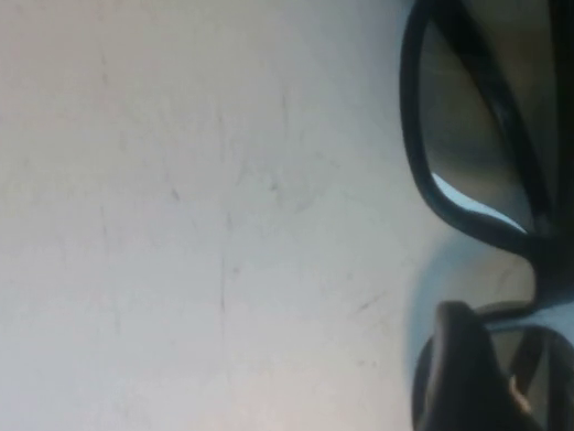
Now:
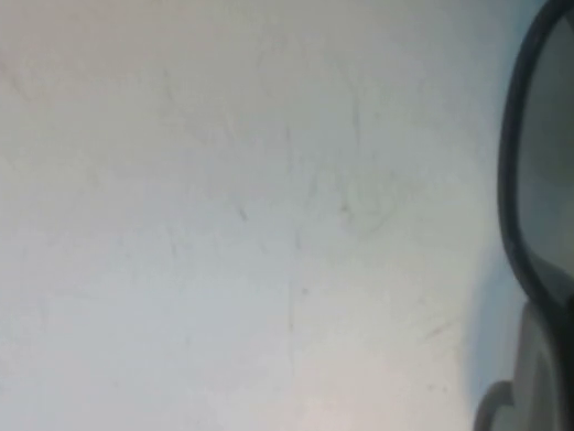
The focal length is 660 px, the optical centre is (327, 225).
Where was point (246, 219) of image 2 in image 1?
[178, 201]
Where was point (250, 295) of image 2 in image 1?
[183, 278]
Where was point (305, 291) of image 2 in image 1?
[238, 271]
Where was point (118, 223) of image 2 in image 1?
[48, 207]
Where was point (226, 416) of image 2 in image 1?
[160, 403]
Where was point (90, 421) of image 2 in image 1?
[18, 417]
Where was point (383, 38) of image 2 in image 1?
[306, 22]
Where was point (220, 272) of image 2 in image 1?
[153, 255]
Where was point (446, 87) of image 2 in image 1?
[366, 70]
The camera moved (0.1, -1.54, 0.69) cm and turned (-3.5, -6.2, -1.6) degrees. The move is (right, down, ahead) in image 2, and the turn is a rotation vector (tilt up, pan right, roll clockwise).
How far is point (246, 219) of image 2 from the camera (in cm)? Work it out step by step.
In image 1: (178, 201)
Lens distortion: small
With the camera's turn undone = (178, 201) rotated by (3.5, 6.2, 1.6) degrees = (252, 158)
Disparity in y = 158 - 219 = -61 px
Pixels from centre = 158 - 225 = -67 px
Depth = (focal length * move down - pixels from centre * move ahead) / disparity = (660 * (-1.54) - (-67) * 0.69) / (-61) = (-1016.4 - (-46.23)) / (-61) = -970.17 / (-61) = 15.9 cm
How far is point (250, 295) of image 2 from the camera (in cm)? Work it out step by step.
In image 1: (183, 278)
Lens distortion: small
With the camera's turn undone = (183, 278) rotated by (3.5, 6.2, 1.6) degrees = (256, 234)
Disparity in y = 234 - 295 = -61 px
Pixels from centre = 234 - 225 = 9 px
Depth = (focal length * move down - pixels from centre * move ahead) / disparity = (660 * (-1.54) - 9 * 0.69) / (-61) = (-1016.4 - 6.21) / (-61) = -1022.61 / (-61) = 16.8 cm
